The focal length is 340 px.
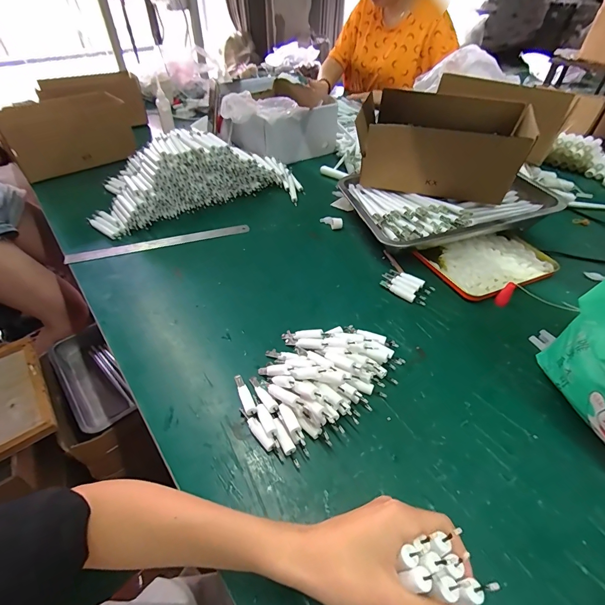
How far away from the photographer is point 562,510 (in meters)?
0.330

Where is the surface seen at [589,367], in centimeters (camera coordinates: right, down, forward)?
(29.5, 6.7, 35.1)

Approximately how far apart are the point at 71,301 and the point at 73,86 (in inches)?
24.91

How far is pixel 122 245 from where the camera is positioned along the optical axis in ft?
2.110

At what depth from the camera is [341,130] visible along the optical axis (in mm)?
1001

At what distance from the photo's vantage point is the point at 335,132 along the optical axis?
0.953m

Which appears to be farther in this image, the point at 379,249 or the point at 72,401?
the point at 72,401

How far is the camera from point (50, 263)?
111.8cm

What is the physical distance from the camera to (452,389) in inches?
16.88

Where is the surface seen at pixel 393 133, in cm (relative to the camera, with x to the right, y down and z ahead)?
(16.1, -29.7, 60.0)

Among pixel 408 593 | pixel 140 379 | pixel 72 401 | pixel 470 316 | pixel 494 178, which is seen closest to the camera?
pixel 408 593

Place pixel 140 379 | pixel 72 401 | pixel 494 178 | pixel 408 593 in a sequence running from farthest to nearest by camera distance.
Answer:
pixel 72 401 → pixel 494 178 → pixel 140 379 → pixel 408 593

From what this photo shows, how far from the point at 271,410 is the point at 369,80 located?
148.0 centimetres

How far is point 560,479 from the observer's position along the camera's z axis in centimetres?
35.0

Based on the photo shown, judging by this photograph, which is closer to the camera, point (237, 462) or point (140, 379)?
point (237, 462)

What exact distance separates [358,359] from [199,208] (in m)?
0.529

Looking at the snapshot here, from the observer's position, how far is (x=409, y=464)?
362mm

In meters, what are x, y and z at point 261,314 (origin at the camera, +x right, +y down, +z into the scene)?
(-0.061, 0.018, 0.513)

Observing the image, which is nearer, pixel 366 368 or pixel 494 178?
pixel 366 368

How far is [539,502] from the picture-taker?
0.335 meters

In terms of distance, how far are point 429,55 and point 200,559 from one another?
1.629m

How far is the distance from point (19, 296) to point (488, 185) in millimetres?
1206

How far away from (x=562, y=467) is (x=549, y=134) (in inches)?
26.47
